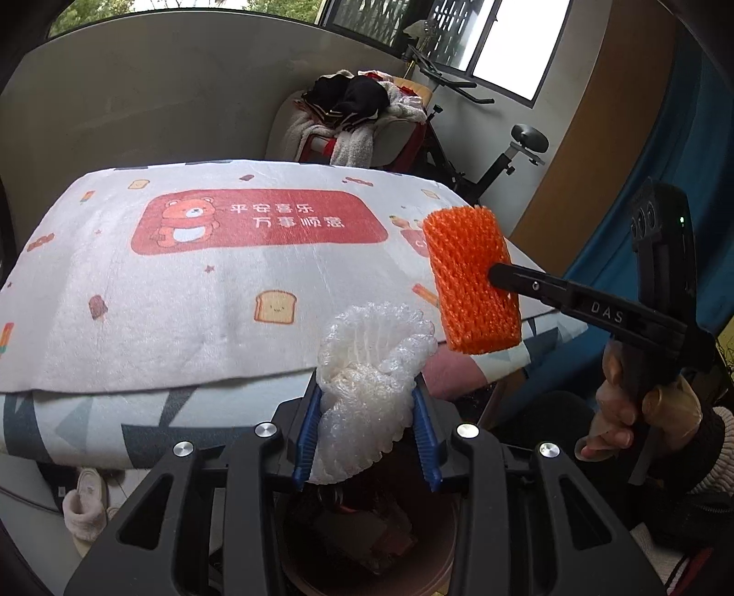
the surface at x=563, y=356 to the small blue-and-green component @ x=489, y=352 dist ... not in view
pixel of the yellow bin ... not visible
